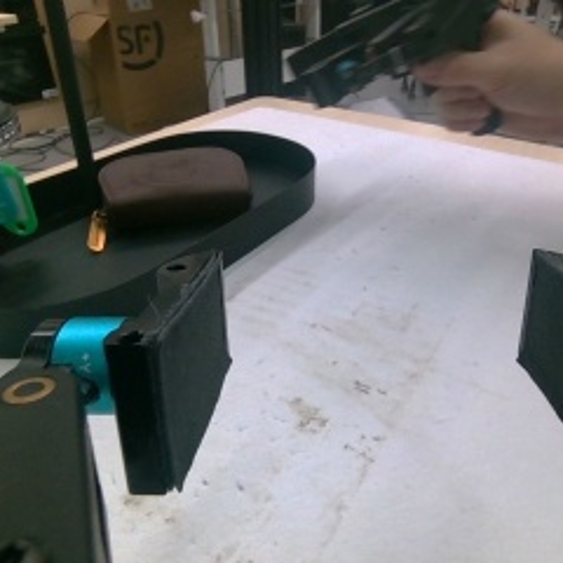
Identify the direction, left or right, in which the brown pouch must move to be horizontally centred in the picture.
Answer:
right
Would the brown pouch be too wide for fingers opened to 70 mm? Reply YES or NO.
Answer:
YES
